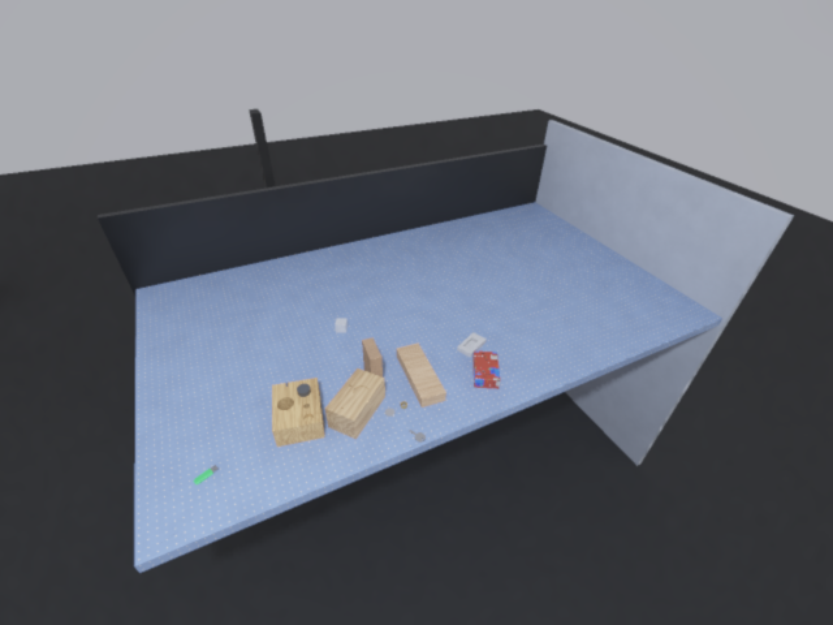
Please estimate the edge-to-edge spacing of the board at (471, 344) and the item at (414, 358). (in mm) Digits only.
100

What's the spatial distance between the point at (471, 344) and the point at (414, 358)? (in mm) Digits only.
181

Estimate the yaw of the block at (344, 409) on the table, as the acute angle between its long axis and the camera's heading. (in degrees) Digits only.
24

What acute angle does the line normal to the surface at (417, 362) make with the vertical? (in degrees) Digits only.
0

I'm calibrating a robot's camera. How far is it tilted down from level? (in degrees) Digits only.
39

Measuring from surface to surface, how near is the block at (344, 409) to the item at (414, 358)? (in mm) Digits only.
69

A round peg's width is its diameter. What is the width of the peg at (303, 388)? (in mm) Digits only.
29

